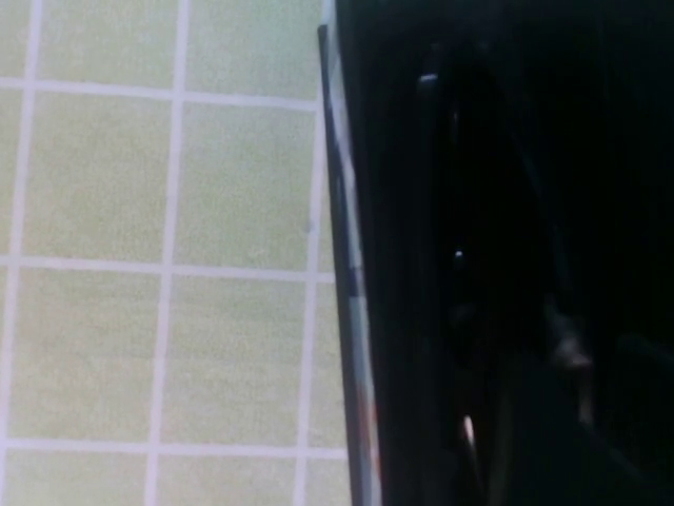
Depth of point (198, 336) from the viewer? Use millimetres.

174

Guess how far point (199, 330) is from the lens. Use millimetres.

174

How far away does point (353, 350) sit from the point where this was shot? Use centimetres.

18

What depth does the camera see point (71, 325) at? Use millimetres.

172

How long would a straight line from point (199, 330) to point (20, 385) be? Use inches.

2

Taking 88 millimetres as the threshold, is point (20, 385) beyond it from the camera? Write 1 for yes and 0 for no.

1

